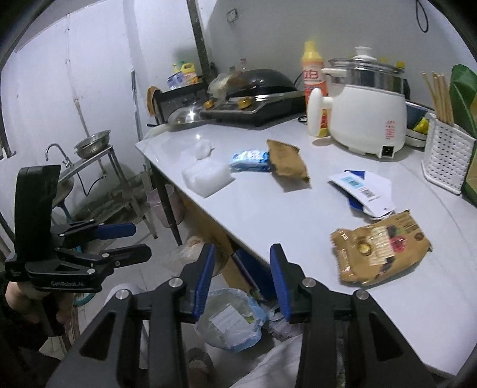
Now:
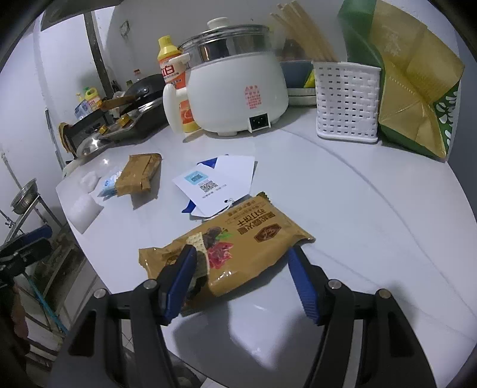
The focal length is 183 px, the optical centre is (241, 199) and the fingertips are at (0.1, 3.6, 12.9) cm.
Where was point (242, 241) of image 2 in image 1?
[409, 238]
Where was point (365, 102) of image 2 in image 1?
[461, 162]
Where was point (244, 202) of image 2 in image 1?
[403, 213]
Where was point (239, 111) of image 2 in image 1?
[377, 138]
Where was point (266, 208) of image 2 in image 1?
[413, 221]
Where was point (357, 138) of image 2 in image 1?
[449, 187]
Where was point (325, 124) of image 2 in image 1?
[433, 170]
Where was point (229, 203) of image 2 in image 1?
[387, 211]
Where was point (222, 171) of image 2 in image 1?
[372, 184]
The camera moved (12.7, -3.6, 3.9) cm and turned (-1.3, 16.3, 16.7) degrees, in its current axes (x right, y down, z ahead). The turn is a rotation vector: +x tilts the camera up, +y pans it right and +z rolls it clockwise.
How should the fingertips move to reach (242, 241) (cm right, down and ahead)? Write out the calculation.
Match in image 1: (409, 238)
Lens distortion: too large to triangulate
Depth: about 12.1 cm
Right of the camera = (x - centre x) * depth / focal length = (242 - 241) * 12.1 / 183 = 0.1 cm
Down from the camera = (y - centre y) * depth / focal length = (241 - 199) * 12.1 / 183 = 2.8 cm
From the fingertips = (right, down, depth) - fingertips = (0.1, 2.8, 12.1) - (0.1, 3.6, 12.9) = (0.0, -0.8, -0.8) cm
Between the fingers? maybe
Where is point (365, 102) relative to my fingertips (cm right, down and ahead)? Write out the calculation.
Match in image 1: (461, 162)
Lens distortion: too large to triangulate
Depth: about 17.5 cm
Right of the camera: about 16.3 cm
Down from the camera: about -12.8 cm
From the fingertips = (right, down, depth) - fingertips = (16.3, -12.8, 17.5) - (0.1, 3.6, 12.9) = (16.2, -16.4, 4.6) cm
Between the fingers? no
